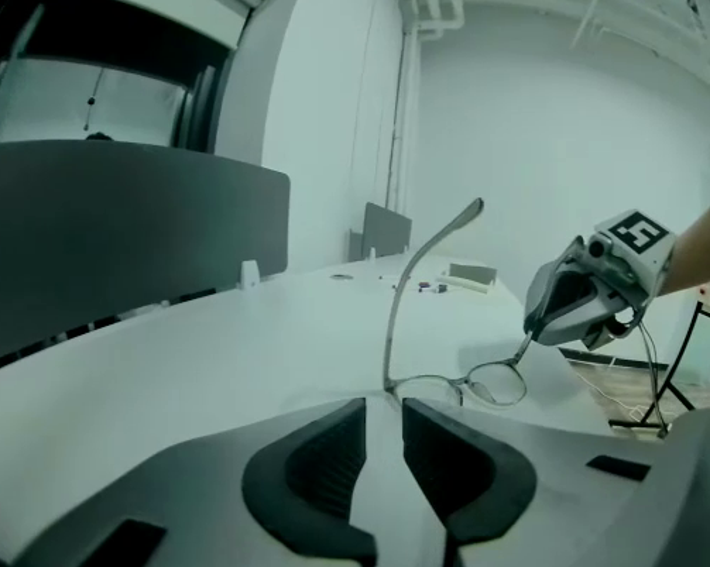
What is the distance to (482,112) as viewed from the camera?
126.7 cm

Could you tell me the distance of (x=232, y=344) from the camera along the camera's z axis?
0.788 feet

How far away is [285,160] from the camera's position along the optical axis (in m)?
0.583

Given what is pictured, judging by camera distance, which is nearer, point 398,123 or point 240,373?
point 240,373

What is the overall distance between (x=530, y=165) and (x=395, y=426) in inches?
76.54

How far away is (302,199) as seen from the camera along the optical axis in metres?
0.696

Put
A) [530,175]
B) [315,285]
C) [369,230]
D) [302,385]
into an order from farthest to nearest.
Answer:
[530,175] → [369,230] → [315,285] → [302,385]

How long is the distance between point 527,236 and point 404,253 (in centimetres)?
97.4

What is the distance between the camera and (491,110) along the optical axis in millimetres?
1230

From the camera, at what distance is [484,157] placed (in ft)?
4.381

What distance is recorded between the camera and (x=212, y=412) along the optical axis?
140mm

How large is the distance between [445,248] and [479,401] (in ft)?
5.308

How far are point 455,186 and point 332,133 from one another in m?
1.135

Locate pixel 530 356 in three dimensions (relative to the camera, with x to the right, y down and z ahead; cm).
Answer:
(23.4, 9.8, 22.1)

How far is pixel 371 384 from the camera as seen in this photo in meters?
0.187

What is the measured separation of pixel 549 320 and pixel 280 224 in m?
0.537

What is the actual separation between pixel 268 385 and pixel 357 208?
105.1 cm

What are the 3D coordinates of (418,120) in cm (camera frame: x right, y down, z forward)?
(48.1, -137.0, 149.7)

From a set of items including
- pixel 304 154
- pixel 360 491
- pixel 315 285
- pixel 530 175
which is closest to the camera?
pixel 360 491

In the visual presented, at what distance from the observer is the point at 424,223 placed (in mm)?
1639

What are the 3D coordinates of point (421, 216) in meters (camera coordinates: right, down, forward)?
(0.526, -0.551, 1.640)

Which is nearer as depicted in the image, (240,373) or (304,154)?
(240,373)

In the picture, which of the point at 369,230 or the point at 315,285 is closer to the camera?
the point at 315,285
